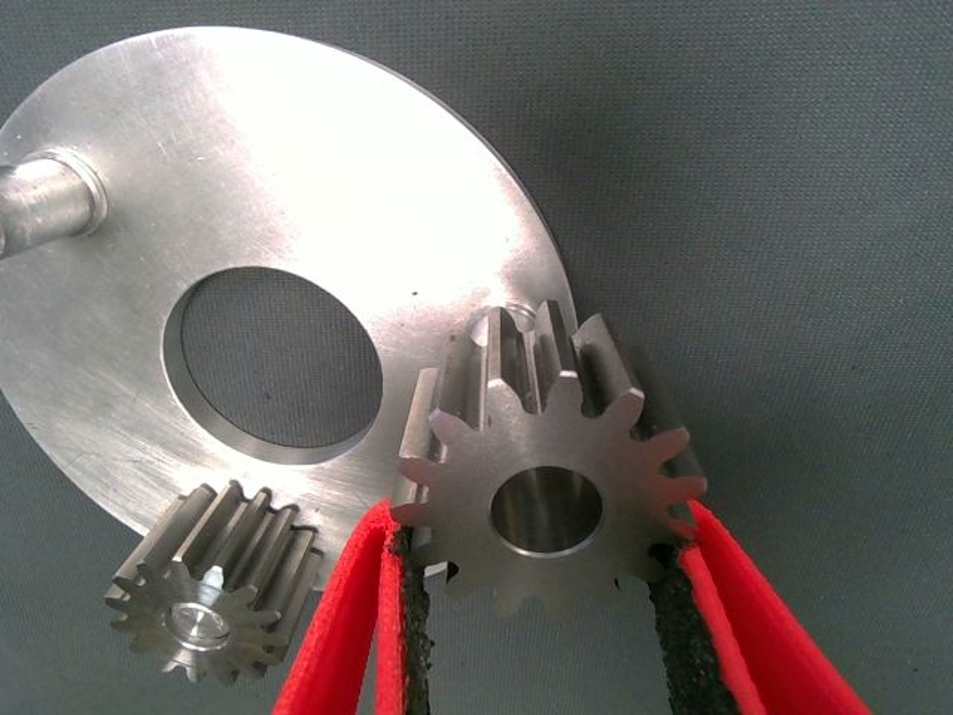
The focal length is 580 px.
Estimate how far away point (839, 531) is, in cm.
14.6
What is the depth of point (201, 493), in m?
0.144
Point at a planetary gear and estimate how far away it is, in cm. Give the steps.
Pixel: (538, 484)
Opposite edges: (448, 355), (617, 583)
Apparent span = sqrt((617 - 448)**2 + (583 - 355)**2) = 284 px
Real span ~ 4.0 cm
Depth = focal length * real span / apparent span = 580 * 4.0 / 284 = 8.2 cm
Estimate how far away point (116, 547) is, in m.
0.166
